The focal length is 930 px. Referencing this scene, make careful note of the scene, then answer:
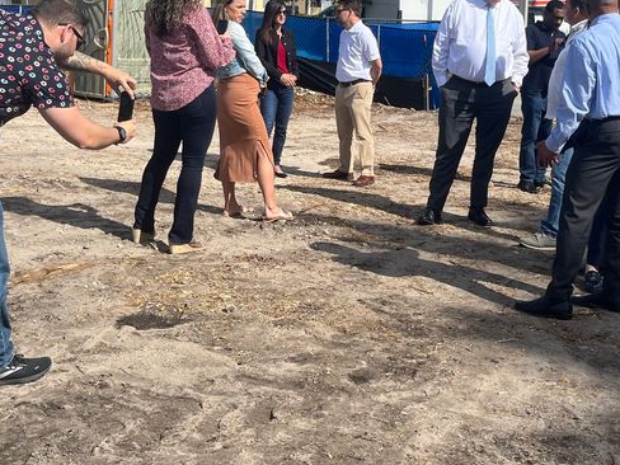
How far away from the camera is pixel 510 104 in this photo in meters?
6.50

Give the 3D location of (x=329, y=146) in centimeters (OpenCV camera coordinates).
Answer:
(24, -102, 1103)

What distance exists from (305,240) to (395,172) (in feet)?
10.0

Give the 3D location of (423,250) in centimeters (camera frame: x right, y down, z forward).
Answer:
(76, 12, 615)

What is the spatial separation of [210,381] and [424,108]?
11.5 meters

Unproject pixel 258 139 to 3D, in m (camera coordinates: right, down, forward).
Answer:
(-0.36, -0.66, 6.55)

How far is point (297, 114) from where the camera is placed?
14317mm

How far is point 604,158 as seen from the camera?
178 inches

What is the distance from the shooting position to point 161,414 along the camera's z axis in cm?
371

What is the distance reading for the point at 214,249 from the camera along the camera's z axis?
6054mm

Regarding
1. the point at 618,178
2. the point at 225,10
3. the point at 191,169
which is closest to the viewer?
the point at 618,178

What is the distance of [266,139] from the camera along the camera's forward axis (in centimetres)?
662

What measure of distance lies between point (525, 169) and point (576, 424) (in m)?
4.94

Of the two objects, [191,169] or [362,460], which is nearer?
[362,460]

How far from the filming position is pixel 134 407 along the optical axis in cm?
377

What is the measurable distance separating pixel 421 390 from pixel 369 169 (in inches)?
186

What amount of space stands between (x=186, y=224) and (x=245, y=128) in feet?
3.05

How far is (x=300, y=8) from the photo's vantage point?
52.5 m

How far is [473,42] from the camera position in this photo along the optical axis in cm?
630

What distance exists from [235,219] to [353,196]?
138 cm

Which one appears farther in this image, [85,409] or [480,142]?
[480,142]

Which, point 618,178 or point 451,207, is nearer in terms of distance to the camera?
point 618,178

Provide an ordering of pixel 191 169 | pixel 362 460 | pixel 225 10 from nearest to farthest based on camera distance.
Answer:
1. pixel 362 460
2. pixel 191 169
3. pixel 225 10
